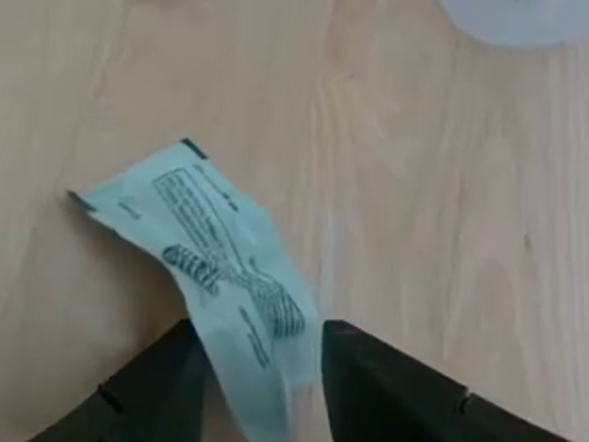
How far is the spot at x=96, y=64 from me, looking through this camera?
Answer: About 11.2 cm.
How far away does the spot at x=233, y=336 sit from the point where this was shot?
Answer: About 9.6 cm.
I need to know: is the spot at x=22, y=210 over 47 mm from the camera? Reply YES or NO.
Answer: YES.
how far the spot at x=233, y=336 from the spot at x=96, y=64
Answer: About 6.1 cm.
